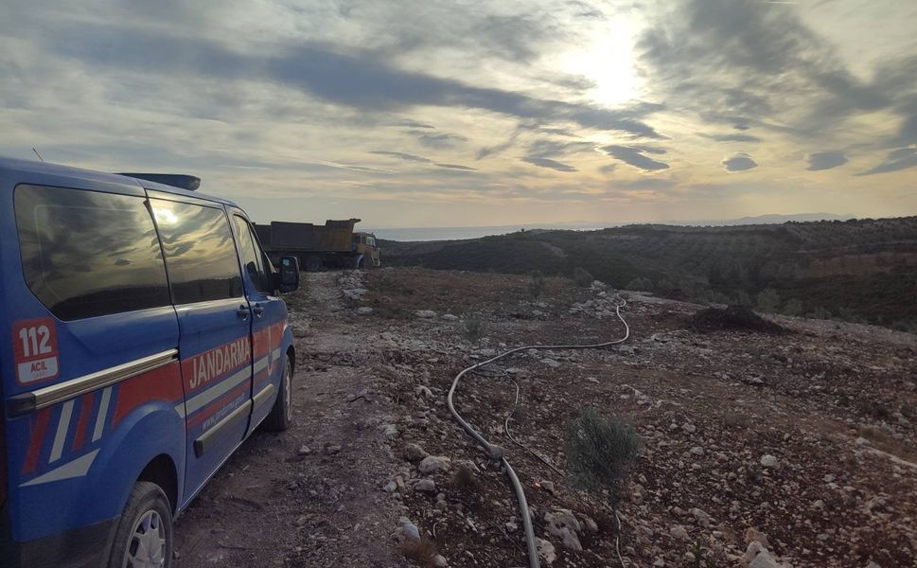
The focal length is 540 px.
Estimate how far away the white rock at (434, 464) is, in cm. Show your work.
Endpoints: (418, 466), (451, 461)
Physical span: about 28.8 cm
Span in pixels = sqrt((451 - 418)^2 + (466 - 461)^2) = 33 px
Depth = focal length * physical span / span in pixels = 540 * 28.8 / 33 = 471.3 cm
